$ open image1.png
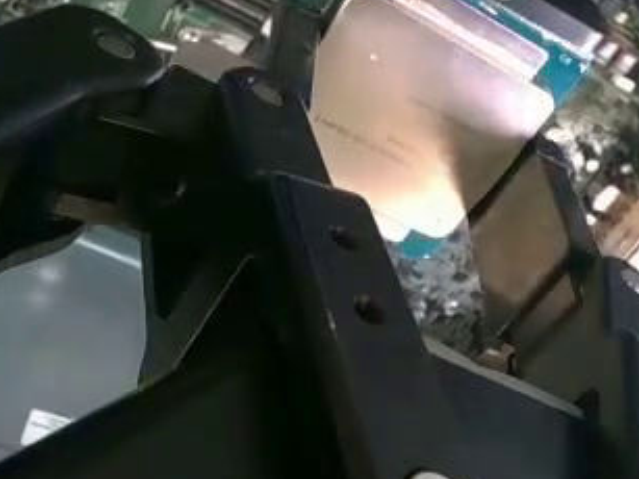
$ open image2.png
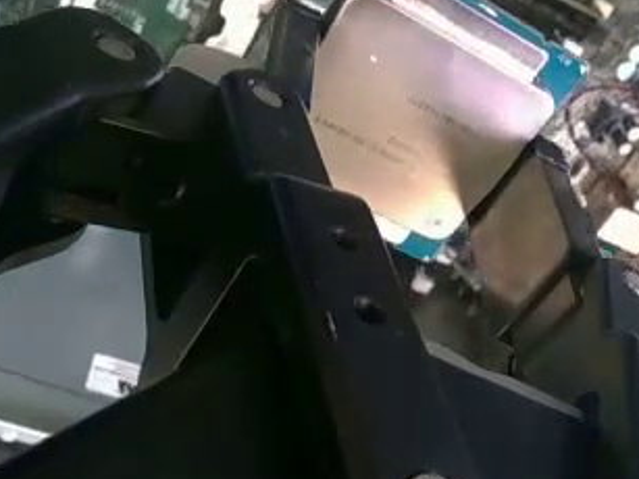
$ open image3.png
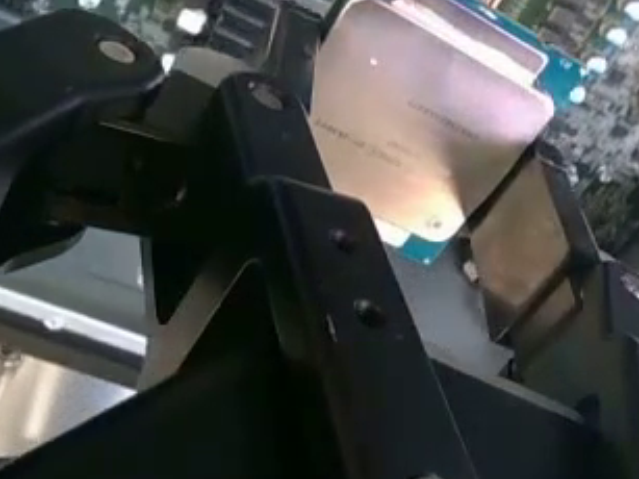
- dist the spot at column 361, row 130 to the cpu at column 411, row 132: 0.009m.
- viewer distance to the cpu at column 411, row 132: 0.137m.
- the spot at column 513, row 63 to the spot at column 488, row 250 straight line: 0.035m.
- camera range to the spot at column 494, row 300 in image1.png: 0.139m.
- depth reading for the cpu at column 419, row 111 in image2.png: 0.139m.
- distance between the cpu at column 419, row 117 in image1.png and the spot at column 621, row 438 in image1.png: 0.071m.
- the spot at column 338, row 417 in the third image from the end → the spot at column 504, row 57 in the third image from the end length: 0.086m.
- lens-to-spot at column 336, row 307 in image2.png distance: 0.078m.
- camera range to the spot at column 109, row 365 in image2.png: 0.305m.
